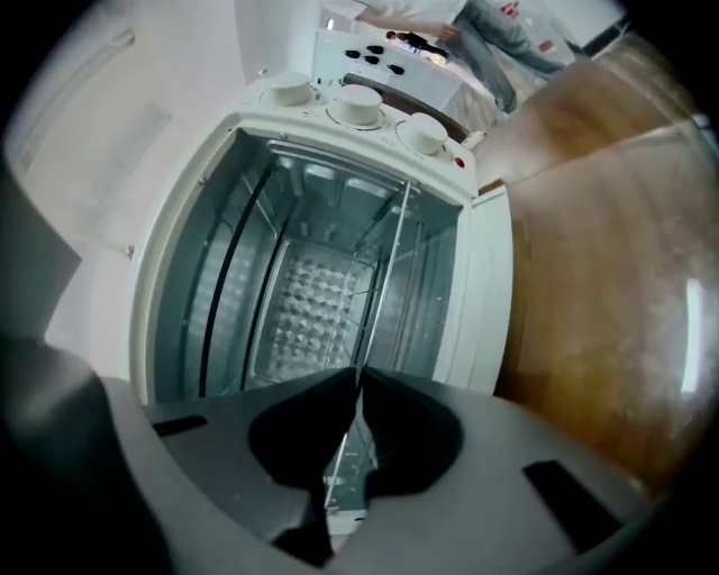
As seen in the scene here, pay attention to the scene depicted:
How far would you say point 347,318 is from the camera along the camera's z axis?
0.34m

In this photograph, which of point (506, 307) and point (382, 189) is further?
point (382, 189)

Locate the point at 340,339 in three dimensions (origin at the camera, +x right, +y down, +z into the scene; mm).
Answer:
(-36, 115, 333)

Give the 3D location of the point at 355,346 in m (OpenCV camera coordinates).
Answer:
(-0.006, 0.130, 0.334)

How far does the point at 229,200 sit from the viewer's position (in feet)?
0.41

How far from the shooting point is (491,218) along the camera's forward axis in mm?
107

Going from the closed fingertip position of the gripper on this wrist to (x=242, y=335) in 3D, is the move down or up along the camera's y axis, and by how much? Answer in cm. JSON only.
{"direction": "down", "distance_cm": 3.2}

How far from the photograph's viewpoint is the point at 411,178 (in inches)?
4.81

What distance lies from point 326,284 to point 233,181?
0.24 metres

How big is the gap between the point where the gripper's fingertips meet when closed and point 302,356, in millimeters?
248

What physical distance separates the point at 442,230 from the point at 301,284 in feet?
0.86

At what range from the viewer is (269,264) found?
0.28 meters

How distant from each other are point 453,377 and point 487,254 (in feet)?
0.30

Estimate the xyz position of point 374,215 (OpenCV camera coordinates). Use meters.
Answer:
(0.019, -0.080, 0.189)

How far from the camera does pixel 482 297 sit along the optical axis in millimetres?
102

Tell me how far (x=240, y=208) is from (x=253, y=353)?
265mm

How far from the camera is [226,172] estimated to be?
0.10 meters

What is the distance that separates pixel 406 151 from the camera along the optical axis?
0.368ft

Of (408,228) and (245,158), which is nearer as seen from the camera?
(245,158)

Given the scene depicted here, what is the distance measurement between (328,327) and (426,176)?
298 mm

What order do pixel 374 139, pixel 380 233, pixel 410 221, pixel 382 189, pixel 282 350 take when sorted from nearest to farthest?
pixel 374 139 < pixel 382 189 < pixel 410 221 < pixel 380 233 < pixel 282 350

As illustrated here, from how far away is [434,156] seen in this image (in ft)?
0.39

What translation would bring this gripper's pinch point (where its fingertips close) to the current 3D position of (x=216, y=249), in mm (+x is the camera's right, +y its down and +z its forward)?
(-124, -84, 21)

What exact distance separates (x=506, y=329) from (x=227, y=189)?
23.5 centimetres

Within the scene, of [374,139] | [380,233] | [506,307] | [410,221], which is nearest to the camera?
[506,307]

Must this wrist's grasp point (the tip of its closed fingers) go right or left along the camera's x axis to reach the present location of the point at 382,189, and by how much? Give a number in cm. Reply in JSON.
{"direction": "right", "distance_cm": 2.9}
